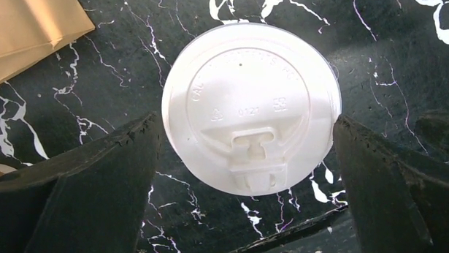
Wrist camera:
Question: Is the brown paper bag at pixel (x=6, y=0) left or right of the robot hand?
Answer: Left

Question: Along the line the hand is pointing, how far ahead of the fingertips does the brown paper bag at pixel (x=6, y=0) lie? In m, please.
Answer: 0.055m

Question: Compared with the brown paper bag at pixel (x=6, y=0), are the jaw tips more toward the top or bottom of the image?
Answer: Bottom

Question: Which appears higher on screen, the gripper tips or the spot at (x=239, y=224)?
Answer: The gripper tips

